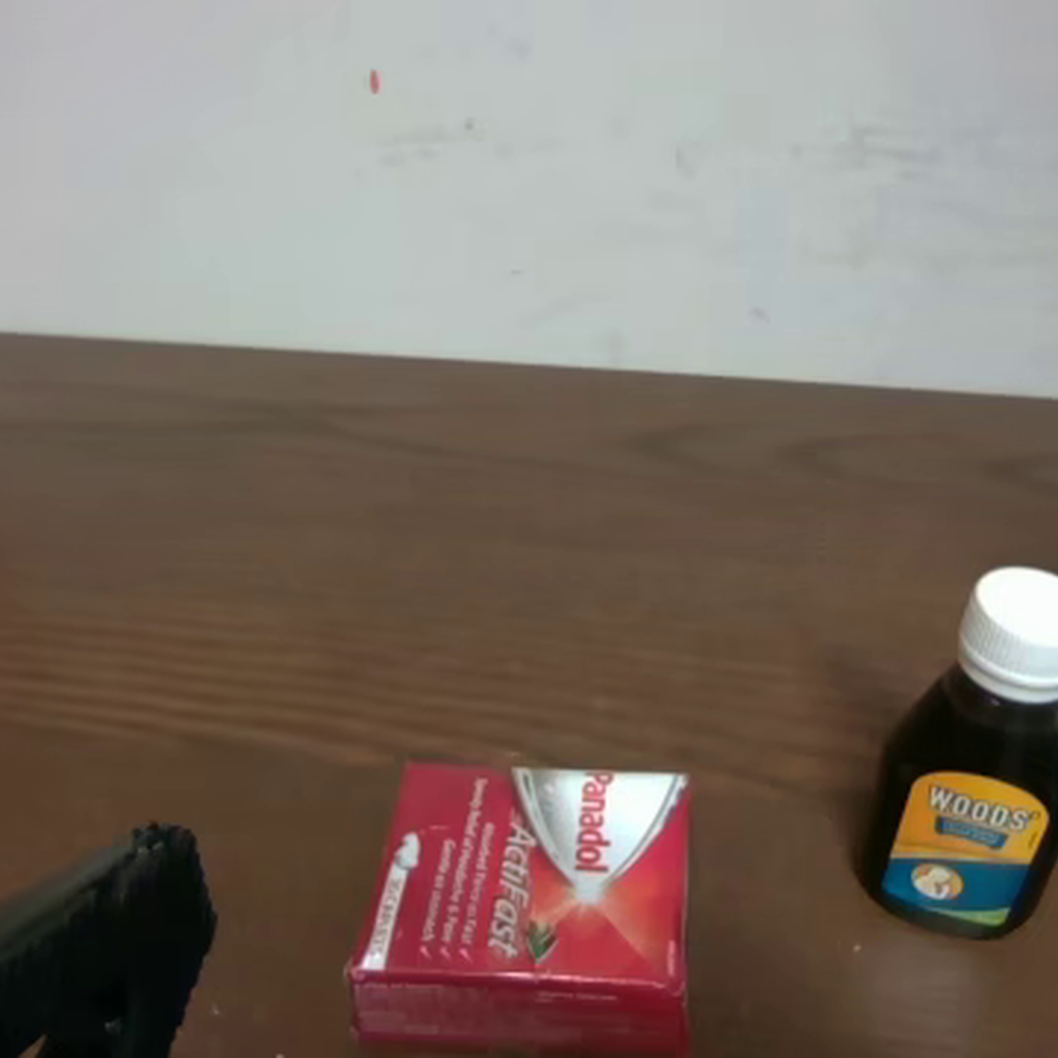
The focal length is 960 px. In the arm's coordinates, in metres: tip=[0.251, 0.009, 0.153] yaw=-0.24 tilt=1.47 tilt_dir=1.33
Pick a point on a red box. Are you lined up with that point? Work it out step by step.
Red box: pixel (521, 953)
Where the gripper would land if lowered vertically: below the image
Gap right in the image ≈ -0.021 m
Gap up in the image ≈ 0.085 m
Image right, in the arm's axes = (cos(yaw), sin(yaw)) = (cos(-0.24), sin(-0.24)) = (0.971, -0.238)
Image up, in the arm's axes = (-sin(yaw), cos(yaw)) = (0.238, 0.971)
Move = gap right * image right + gap up * image up = -0.021 * (0.971, -0.238) + 0.085 * (0.238, 0.971) = (0.000, 0.088) m
New position = tip + move = (0.251, 0.009) + (0.000, 0.088) = (0.251, 0.097) m
Distance to move = sqrt(0.000^2 + 0.088^2) = 0.088 m
Lined up (within 0.02 m)? 0.088 >= 0.02, so no
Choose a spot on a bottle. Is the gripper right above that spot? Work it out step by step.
Bottle: pixel (977, 783)
Where the gripper would land if lowered vertically: below the image
Gap right in the image ≈ 0.095 m
Gap up in the image ≈ 0.113 m
Image right, in the arm's axes = (cos(yaw), sin(yaw)) = (cos(-0.24), sin(-0.24)) = (0.971, -0.238)
Image up, in the arm's axes = (-sin(yaw), cos(yaw)) = (0.238, 0.971)
Move = gap right * image right + gap up * image up = 0.095 * (0.971, -0.238) + 0.113 * (0.238, 0.971) = (0.119, 0.087) m
New position = tip + move = (0.251, 0.009) + (0.119, 0.087) = (0.370, 0.096) m
Distance to move = sqrt(0.119^2 + 0.087^2) = 0.147 m
Lined up (within 0.02 m)? 0.147 >= 0.02, so no
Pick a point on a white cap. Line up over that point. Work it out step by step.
White cap: pixel (1030, 621)
Where the gripper would land if lowered vertically: below the image
Gap right in the image ≈ 0.098 m
Gap up in the image ≈ 0.121 m
Image right, in the arm's axes = (cos(yaw), sin(yaw)) = (cos(-0.24), sin(-0.24)) = (0.971, -0.238)
Image up, in the arm's axes = (-sin(yaw), cos(yaw)) = (0.238, 0.971)
Move = gap right * image right + gap up * image up = 0.098 * (0.971, -0.238) + 0.121 * (0.238, 0.971) = (0.124, 0.094) m
New position = tip + move = (0.251, 0.009) + (0.124, 0.094) = (0.375, 0.103) m
Distance to move = sqrt(0.124^2 + 0.094^2) = 0.156 m
Lined up before the move (within 0.02 m)? 0.156 >= 0.02, so no
